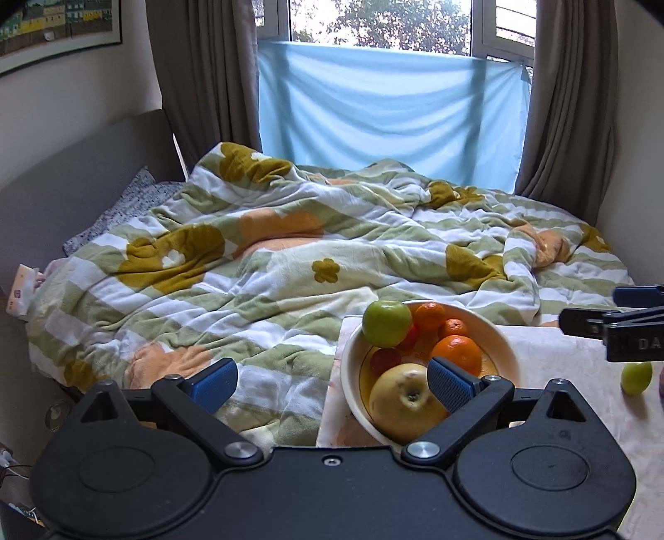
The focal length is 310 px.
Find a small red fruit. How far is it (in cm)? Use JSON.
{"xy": [384, 359], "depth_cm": 30.0}
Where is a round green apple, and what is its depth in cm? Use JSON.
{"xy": [386, 321], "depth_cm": 28.9}
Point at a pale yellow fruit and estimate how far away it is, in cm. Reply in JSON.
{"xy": [404, 409], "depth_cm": 22.8}
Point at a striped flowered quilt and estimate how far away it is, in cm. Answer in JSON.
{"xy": [252, 265], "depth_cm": 72.8}
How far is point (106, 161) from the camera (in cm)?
84.8
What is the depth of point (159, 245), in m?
0.74
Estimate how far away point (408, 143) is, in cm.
129.2
